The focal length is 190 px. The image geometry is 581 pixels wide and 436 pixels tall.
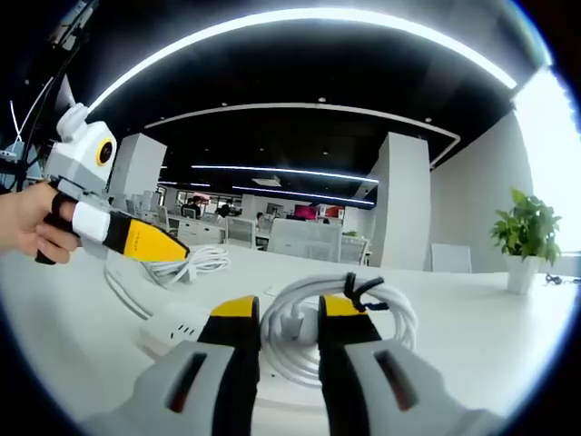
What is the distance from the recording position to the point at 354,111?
7.776 ft

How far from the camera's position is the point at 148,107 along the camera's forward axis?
2.549m

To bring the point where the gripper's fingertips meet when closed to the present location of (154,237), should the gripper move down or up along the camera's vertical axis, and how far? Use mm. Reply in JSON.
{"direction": "up", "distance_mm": 40}

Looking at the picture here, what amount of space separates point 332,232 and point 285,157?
11.566ft

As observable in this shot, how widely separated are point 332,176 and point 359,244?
2779 mm

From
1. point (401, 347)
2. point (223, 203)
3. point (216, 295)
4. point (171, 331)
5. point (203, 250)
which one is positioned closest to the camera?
point (401, 347)

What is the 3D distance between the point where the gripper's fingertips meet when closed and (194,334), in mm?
115

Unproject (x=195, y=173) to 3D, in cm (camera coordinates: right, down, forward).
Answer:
(-278.7, -130.3, 509.8)

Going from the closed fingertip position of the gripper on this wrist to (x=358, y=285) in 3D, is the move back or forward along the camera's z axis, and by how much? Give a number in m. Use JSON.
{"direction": "back", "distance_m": 0.045}

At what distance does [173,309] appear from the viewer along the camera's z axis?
171mm

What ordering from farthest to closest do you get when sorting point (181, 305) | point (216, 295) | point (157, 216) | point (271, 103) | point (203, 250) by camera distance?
point (157, 216)
point (271, 103)
point (203, 250)
point (216, 295)
point (181, 305)

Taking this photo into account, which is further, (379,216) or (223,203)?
(223,203)

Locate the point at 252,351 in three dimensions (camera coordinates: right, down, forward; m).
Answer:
(-0.015, 0.053, 0.061)

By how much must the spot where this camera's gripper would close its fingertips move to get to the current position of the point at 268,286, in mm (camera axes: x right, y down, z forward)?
(-61, 104, 290)

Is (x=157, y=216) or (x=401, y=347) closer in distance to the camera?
(x=401, y=347)

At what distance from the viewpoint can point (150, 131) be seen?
3422mm

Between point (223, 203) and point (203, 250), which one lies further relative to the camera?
point (223, 203)

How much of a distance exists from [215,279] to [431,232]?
3661 mm

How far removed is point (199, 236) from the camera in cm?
254.8

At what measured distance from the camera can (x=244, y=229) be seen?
2.470 meters

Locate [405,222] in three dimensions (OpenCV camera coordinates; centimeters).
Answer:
(161.5, 8.3, 234.0)

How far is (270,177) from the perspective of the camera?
495.3 centimetres

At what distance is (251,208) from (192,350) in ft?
16.015

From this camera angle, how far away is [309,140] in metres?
3.527

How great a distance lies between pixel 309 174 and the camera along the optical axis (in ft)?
15.568

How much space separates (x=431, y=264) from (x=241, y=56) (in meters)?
2.830

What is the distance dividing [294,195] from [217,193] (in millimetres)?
2110
